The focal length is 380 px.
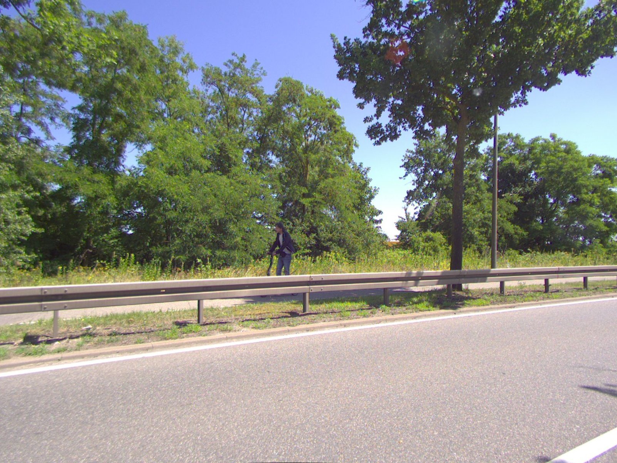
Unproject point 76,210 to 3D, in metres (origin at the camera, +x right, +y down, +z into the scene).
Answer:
(-11.21, -0.97, 17.84)

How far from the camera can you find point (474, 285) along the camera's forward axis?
11.7 meters

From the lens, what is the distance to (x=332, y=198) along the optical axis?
23.6 metres

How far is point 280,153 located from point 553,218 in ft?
81.0

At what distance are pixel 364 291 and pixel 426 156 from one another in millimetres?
22799

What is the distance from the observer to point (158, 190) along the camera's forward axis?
15.1m

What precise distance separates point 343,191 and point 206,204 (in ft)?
29.9

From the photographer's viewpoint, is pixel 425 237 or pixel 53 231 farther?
pixel 425 237

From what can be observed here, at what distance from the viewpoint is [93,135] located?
1747 centimetres

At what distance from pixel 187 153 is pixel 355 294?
36.1 feet

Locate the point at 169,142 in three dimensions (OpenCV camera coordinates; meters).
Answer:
(-6.43, -3.92, 17.28)

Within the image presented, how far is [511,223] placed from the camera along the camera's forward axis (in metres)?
31.6

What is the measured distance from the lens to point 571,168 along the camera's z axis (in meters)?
31.3

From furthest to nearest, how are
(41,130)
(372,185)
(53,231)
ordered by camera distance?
(372,185) → (41,130) → (53,231)

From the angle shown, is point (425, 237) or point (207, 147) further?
point (425, 237)

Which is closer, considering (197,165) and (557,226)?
(197,165)

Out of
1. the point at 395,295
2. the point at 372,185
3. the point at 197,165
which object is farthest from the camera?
the point at 372,185

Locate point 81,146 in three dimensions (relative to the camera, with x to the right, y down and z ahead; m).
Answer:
(-10.14, -3.66, 16.57)

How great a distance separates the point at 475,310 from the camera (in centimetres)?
803

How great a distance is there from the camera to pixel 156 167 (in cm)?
1446

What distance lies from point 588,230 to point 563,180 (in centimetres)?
468

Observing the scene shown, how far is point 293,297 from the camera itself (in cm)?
861

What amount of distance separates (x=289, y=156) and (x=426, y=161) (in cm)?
1274
